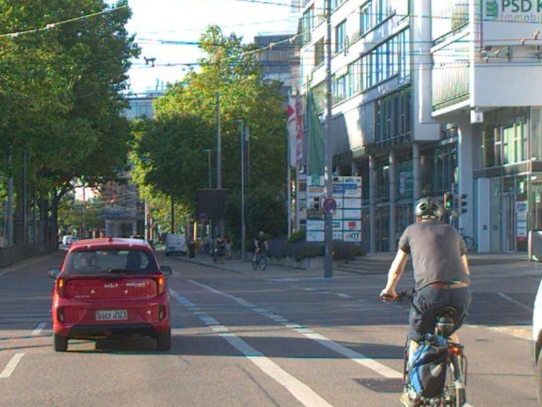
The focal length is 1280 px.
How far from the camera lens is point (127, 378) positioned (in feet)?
42.6

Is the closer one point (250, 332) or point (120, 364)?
point (120, 364)

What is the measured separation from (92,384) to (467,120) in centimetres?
5699

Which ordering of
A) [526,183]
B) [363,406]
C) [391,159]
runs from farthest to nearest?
1. [391,159]
2. [526,183]
3. [363,406]

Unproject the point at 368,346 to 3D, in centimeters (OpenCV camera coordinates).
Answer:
(129, 181, 1725)

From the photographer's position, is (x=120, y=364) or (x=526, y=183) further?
(x=526, y=183)

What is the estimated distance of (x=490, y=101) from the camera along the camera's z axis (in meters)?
63.7

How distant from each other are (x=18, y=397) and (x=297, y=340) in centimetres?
709

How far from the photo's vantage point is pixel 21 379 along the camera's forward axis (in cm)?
1292

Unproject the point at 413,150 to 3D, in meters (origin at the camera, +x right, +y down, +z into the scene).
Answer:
(8.04, -2.86, 73.87)

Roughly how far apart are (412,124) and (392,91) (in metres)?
4.88

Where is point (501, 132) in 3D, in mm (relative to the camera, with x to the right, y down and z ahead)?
(11091, -3284, 63332)

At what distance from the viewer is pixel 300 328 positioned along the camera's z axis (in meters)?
20.2

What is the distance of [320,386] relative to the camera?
40.8 feet

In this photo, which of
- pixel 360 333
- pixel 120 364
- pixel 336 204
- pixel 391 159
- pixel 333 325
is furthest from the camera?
pixel 391 159

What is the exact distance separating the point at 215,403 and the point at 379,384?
2.46 meters

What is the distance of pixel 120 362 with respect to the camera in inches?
578

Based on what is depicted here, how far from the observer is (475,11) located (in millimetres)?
58991

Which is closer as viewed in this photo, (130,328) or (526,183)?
(130,328)

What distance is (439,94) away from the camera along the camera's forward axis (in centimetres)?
6654

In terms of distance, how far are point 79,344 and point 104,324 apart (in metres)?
0.92

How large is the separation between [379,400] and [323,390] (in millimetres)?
707

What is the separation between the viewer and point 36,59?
179 ft
